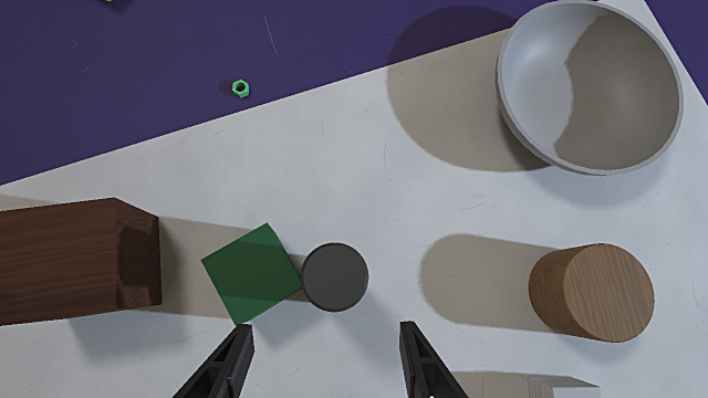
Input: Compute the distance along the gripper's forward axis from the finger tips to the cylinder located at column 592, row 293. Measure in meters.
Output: about 0.068 m
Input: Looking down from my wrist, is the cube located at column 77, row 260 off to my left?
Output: yes
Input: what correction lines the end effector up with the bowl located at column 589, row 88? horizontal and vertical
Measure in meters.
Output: right by 0.180 m; up by 0.078 m
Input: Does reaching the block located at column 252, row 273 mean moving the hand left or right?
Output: left
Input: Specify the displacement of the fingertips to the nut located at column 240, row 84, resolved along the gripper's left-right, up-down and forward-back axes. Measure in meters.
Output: left by 0.065 m; up by 0.081 m; forward by 0.159 m
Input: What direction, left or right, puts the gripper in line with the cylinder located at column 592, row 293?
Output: right
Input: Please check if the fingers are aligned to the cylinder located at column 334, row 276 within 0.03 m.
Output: yes
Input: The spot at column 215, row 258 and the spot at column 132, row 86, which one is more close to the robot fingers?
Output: the spot at column 215, row 258
